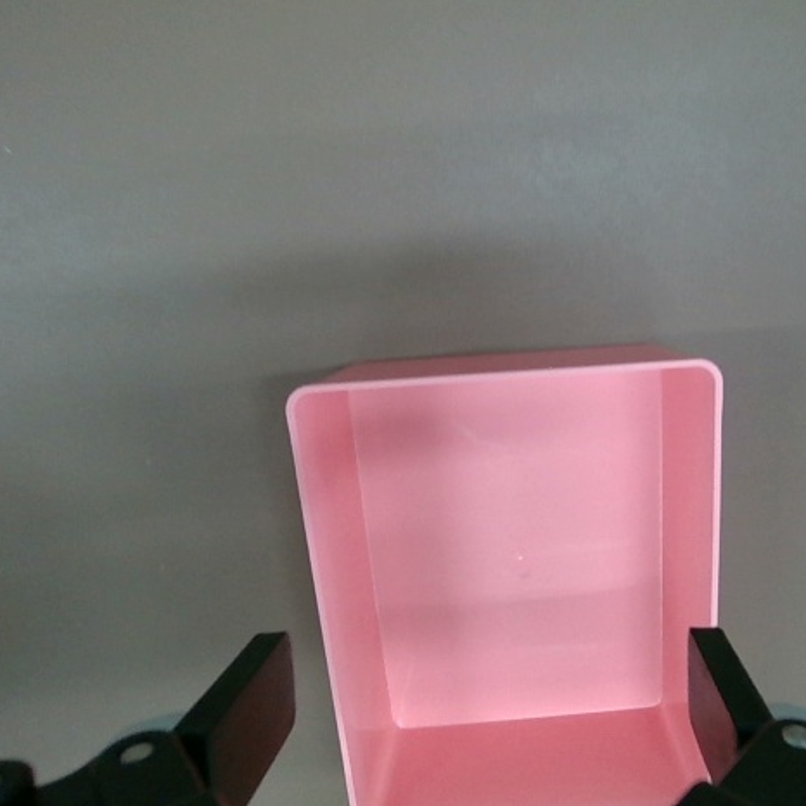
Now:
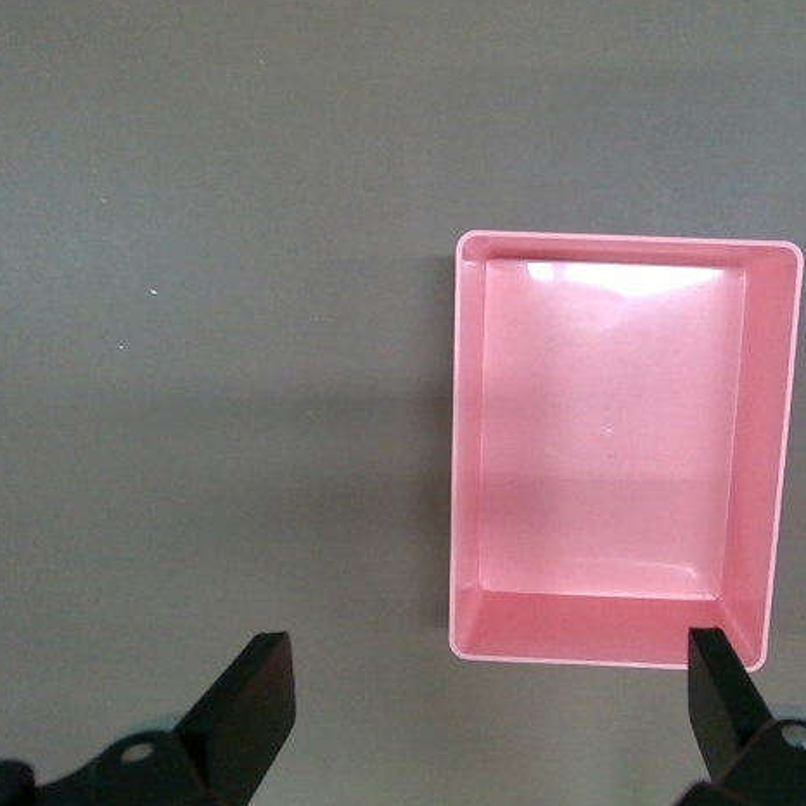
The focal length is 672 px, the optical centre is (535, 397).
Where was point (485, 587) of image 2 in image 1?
[400, 725]
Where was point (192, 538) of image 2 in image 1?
[53, 720]
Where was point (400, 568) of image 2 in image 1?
[304, 717]
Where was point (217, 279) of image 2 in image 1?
[14, 434]
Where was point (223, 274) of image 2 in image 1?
[22, 427]
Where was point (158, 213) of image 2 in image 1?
out of view
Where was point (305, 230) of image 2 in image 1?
[114, 366]
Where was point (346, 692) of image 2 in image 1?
out of view
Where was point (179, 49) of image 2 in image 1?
out of view
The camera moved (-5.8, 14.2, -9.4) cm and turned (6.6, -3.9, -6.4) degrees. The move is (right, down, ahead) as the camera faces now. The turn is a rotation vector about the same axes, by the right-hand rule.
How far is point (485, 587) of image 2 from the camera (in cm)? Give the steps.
Same point in image 1: (400, 725)
Lens distortion: small
With the camera's turn undone = (400, 725) rotated by (-6.6, 3.9, 6.4) degrees = (398, 806)
Disparity in y = 806 - 587 = 219 px
Pixels from centre = 806 - 397 = 409 px
Depth = (focal length · move down - pixels from centre · move ahead) / disparity = (672 · 14.2 - 409 · (-9.4)) / 219 = (9542.4 - (-3844.6)) / 219 = 13387 / 219 = 61.1 cm
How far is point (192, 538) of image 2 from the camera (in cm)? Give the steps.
Same point in image 1: (53, 720)
Lens distortion: small
With the camera's turn undone = (53, 720) rotated by (-6.6, 3.9, 6.4) degrees = (57, 747)
Disparity in y = 747 - 538 = 209 px
Pixels from centre = 747 - 397 = 350 px
Depth = (focal length · move down - pixels from centre · move ahead) / disparity = (672 · 14.2 - 350 · (-9.4)) / 209 = (9542.4 - (-3290)) / 209 = 12832.4 / 209 = 61.4 cm
